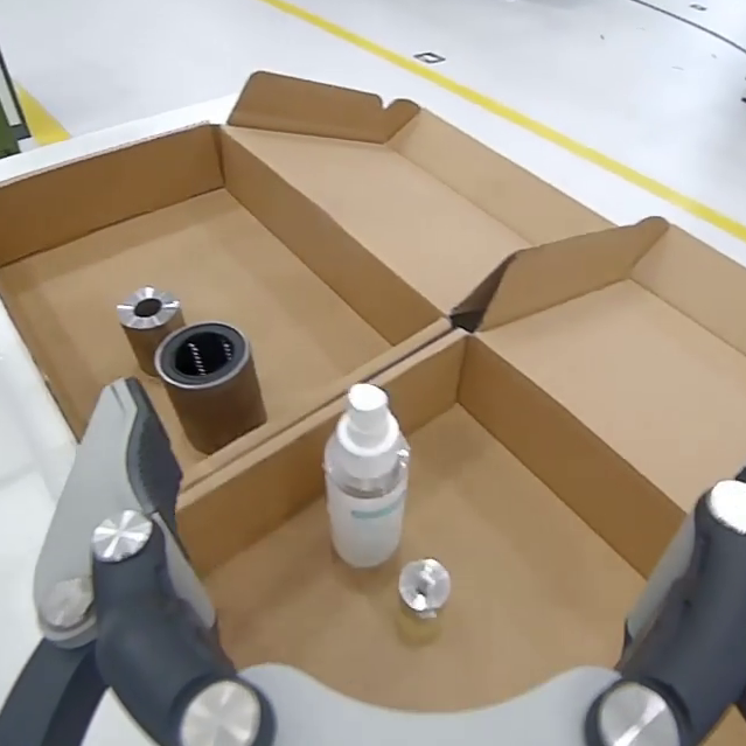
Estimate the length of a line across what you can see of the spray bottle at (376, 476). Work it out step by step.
Physical size ≈ 3.7 cm
Edge pixels: (325, 476), (408, 476)
Size in the image = 408 − 325 = 83 px
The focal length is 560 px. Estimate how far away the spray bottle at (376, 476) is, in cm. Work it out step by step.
Distance = focal length × physical size ÷ size in the image = 560 × 3.7 ÷ 83 = 25.0 cm
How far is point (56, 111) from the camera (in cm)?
181.7
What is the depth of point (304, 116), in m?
0.550
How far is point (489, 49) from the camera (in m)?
2.539
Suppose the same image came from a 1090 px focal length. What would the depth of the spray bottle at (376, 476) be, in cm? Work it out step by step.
Distance = focal length × physical size ÷ size in the image = 1090 × 3.7 ÷ 83 = 48.6 cm
